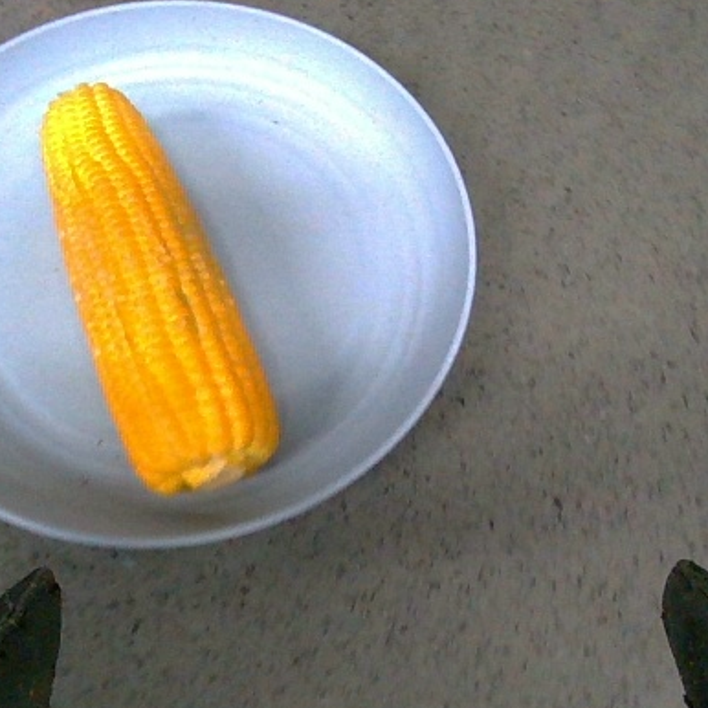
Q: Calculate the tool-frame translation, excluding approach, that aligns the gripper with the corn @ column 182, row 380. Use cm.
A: Shift 4.4cm to the left and 3.2cm down.
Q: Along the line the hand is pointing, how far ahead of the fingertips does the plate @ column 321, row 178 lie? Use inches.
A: Roughly 9.1in.
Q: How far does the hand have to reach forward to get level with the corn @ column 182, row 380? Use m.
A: About 0.125m along the axis.
